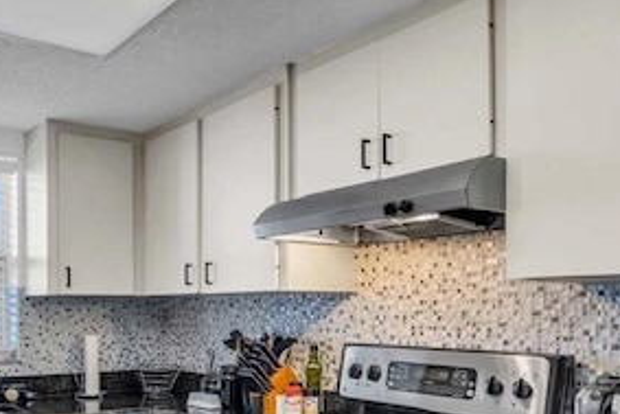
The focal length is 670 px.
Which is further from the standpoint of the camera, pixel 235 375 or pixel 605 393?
pixel 235 375

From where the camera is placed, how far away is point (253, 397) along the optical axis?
248 centimetres

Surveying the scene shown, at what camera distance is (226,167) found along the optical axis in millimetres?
2763

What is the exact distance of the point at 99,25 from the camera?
1.97m

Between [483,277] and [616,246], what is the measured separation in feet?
2.02

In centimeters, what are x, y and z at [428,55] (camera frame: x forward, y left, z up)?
(212, -32, 42)

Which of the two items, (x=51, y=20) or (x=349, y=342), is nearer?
(x=51, y=20)

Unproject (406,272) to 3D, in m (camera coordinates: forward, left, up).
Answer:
(2.50, -0.32, -0.24)

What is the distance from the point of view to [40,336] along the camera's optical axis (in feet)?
10.3

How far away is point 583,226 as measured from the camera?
1747 millimetres

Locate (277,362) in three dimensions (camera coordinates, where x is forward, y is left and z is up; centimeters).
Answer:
(273, 14, -64)

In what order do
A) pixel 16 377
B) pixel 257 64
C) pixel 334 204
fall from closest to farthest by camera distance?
pixel 334 204 < pixel 257 64 < pixel 16 377

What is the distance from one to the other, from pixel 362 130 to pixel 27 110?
1533 millimetres

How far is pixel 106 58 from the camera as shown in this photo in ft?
7.62

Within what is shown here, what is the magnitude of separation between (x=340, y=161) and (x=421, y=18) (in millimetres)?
475

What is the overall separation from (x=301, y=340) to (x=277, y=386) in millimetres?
438

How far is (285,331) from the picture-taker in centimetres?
292

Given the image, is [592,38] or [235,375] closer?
[592,38]

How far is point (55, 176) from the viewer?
2.98m

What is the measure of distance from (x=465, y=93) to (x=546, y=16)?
0.27 metres

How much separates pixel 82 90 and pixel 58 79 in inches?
5.8

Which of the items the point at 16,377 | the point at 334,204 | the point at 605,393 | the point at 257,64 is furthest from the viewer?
the point at 16,377

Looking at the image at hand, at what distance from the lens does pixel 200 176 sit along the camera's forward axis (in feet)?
9.52
